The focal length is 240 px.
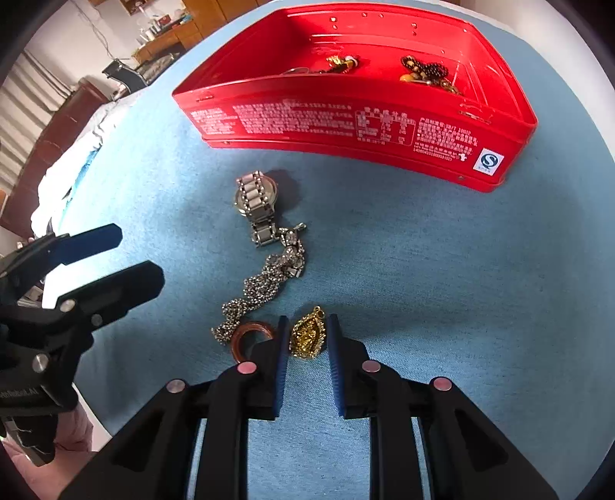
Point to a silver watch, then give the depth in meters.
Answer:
(255,200), 0.139 meters

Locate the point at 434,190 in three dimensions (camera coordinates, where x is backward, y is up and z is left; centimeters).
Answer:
(-13.0, 4.6, -8.1)

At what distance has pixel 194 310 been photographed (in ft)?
0.452

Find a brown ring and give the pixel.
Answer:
(246, 337)

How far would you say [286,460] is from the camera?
100 millimetres

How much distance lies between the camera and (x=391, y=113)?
100mm

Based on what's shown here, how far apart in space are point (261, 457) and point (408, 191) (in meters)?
0.185

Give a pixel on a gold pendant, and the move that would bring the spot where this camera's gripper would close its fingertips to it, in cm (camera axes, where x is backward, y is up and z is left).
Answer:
(307, 334), offset (0.9, -0.1, 0.1)

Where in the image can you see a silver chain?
[265,284]

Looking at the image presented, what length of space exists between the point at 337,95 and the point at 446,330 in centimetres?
13.6

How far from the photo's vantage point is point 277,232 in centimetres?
14.1

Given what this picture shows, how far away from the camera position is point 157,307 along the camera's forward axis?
145 millimetres

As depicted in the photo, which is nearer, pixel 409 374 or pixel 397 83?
pixel 397 83

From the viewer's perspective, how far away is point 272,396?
0.068 meters

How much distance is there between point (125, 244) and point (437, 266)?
0.814 ft

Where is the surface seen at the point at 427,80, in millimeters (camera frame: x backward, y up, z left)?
(-150, 170, -112)

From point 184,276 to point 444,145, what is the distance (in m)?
0.183

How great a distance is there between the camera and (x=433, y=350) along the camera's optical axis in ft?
0.344

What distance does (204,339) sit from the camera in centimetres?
13.1

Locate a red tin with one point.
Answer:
(346, 127)

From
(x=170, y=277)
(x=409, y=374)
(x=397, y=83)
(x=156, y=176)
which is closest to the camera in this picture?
(x=397, y=83)

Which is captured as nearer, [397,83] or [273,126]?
[397,83]
